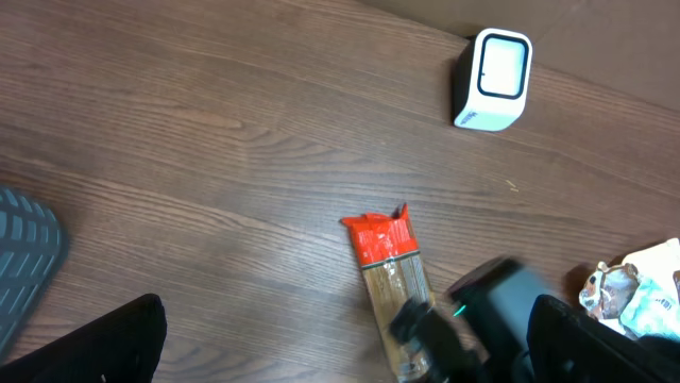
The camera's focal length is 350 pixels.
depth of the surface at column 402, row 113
518 mm
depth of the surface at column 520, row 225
515 mm
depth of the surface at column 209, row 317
407 mm
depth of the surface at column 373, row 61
528 mm
